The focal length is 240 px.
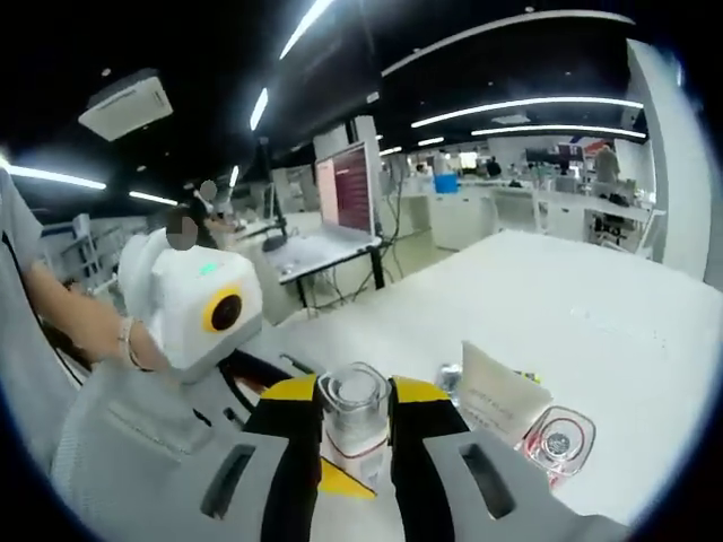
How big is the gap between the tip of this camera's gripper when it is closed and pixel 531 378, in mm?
286

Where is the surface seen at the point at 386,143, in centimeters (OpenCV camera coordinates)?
(66.6, -290.3, 484.3)

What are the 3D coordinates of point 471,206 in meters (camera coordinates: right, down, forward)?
(1.218, -0.707, 2.285)

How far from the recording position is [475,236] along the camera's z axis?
2.405 metres

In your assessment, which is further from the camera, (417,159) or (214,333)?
(417,159)

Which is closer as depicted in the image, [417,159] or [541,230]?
[541,230]

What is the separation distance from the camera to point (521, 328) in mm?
361

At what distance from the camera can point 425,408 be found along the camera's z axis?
7.6 centimetres

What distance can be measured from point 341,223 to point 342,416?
2.091ft

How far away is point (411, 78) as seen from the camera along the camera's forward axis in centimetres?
286.6

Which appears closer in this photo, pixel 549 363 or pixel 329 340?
pixel 549 363

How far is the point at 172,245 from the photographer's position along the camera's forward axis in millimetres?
114

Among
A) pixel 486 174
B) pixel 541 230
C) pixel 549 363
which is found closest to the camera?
pixel 549 363

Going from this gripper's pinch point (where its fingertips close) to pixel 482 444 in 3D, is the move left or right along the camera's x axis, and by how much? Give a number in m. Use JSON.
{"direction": "right", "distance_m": 0.023}

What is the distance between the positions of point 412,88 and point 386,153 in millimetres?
1692

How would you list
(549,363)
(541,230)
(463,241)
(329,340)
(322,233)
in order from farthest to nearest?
(463,241)
(541,230)
(322,233)
(329,340)
(549,363)

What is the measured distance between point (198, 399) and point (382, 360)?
31.4 cm

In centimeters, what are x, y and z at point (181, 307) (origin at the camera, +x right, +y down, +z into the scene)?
(-8.1, 1.6, 8.8)

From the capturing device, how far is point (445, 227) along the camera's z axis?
276.5 cm

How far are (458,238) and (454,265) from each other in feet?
7.177

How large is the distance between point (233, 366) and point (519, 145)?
5547 millimetres

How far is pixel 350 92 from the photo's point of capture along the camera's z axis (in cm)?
37.1

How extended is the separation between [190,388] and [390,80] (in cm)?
430.6

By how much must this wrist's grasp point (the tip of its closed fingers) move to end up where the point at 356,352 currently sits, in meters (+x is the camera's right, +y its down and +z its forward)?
(-0.013, 0.088, 0.281)

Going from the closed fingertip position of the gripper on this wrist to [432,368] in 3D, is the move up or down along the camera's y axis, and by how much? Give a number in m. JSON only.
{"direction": "down", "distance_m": 0.093}

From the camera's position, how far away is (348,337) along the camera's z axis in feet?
1.502

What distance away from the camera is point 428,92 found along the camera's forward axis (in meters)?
3.325
